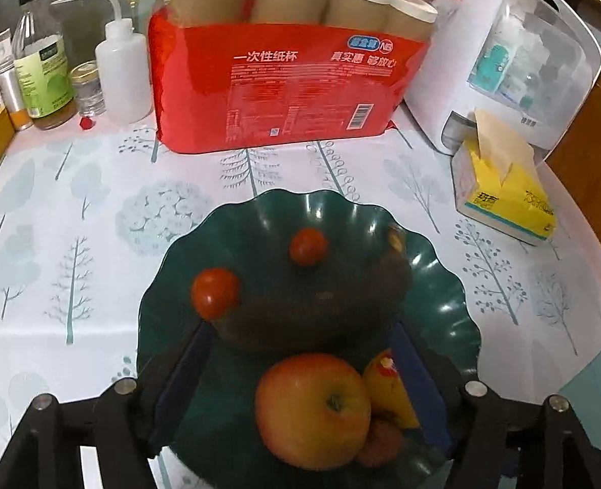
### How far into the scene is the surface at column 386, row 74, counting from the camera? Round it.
about 0.28 metres

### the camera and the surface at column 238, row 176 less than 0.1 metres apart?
no

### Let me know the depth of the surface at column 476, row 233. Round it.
about 0.31 metres

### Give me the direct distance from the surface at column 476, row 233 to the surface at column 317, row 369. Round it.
about 0.26 metres

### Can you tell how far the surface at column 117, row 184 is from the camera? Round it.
about 0.26 metres

